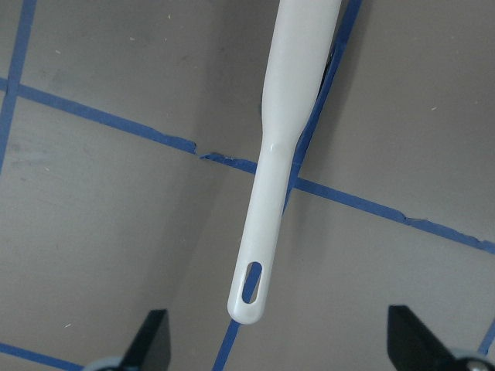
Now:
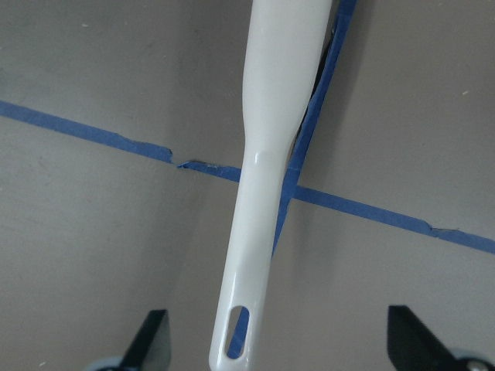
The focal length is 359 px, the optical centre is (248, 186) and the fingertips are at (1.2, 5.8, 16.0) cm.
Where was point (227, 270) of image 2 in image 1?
[245, 234]
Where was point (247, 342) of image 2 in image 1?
[260, 289]
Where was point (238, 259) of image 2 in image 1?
[255, 226]
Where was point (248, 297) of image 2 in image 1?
[262, 255]
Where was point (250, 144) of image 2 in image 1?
[267, 137]
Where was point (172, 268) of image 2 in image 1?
[190, 243]
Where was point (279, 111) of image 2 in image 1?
[291, 113]
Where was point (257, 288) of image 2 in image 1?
[268, 250]
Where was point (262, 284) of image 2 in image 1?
[273, 245]
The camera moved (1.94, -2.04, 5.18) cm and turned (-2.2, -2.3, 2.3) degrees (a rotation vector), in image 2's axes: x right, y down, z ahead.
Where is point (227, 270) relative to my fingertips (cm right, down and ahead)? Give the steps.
Match in image 1: (245, 234)
Lens distortion: small
With the camera's turn undone = (245, 234) rotated by (2.2, 2.3, -2.3) degrees = (261, 220)
Shift in y = 220 - 270 = -50 px
Pixels from centre = 220 - 186 = 34 px
Depth = (focal length × move down - pixels from centre × move ahead) / shift = (359 × (-2.04) - 34 × 5.18) / (-50) = (-732.36 - 176.12) / (-50) = -908.48 / (-50) = 18.2 cm
Right of the camera = (x - centre x) × depth / focal length = (227 - 248) × 18.2 / 359 = -1.1 cm
Down from the camera = (y - centre y) × depth / focal length = (270 - 186) × 18.2 / 359 = 4.3 cm
Offset = (right, down, depth) - fingertips = (-1.1, 4.3, 18.2) - (1.2, 5.8, 16.0) = (-2.3, -1.5, 2.2) cm
Would closing now pinch that exact spot? no
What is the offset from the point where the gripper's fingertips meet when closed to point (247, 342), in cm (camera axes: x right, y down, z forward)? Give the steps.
Match in image 1: (260, 289)
Lens distortion: small
With the camera's turn undone = (260, 289) rotated by (2.2, 2.3, -2.3) degrees = (278, 274)
Shift in y = 274 - 342 = -68 px
Pixels from centre = 274 - 186 = 88 px
Depth = (focal length × move down - pixels from centre × move ahead) / shift = (359 × (-2.04) - 88 × 5.18) / (-68) = (-732.36 - 455.84) / (-68) = -1188.2 / (-68) = 17.5 cm
Right of the camera = (x - centre x) × depth / focal length = (247 - 248) × 17.5 / 359 = 0.0 cm
Down from the camera = (y - centre y) × depth / focal length = (342 - 186) × 17.5 / 359 = 7.6 cm
Offset = (right, down, depth) - fingertips = (0.0, 7.6, 17.5) - (1.2, 5.8, 16.0) = (-1.2, 1.8, 1.5) cm
Would closing now pinch that exact spot? no
